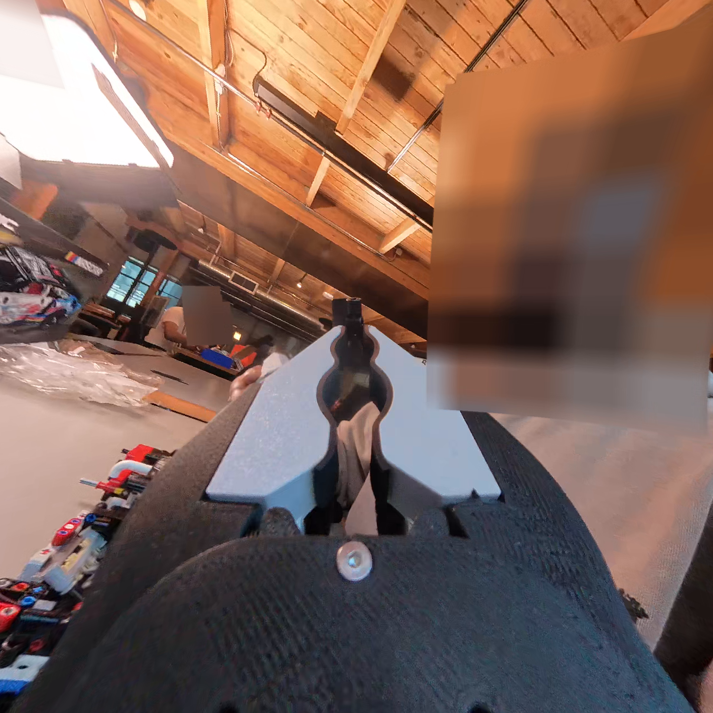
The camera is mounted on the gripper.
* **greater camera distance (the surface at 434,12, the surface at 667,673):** The surface at 434,12.
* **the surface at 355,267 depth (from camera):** 460.7 centimetres.
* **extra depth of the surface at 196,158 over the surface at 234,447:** 377.4 centimetres.
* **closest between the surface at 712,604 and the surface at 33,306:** The surface at 712,604.
